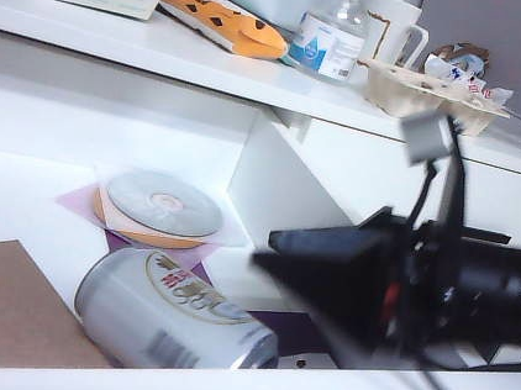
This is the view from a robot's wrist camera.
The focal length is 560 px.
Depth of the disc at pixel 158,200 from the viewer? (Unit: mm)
Roughly 572 millimetres.
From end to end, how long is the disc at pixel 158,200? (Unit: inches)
close to 4.4 inches
